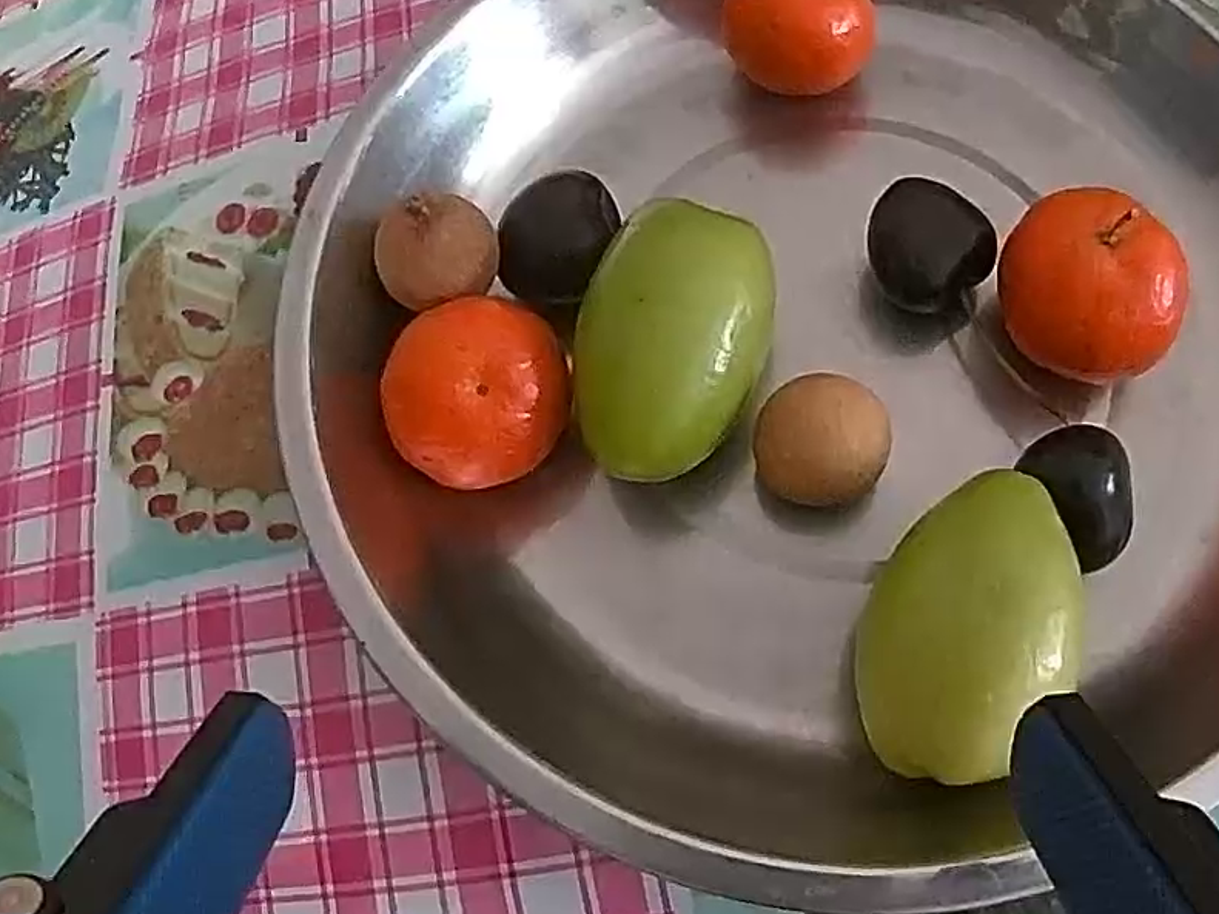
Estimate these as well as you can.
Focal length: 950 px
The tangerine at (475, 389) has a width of 0.04 m.
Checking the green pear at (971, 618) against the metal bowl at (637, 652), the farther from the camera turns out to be the metal bowl.
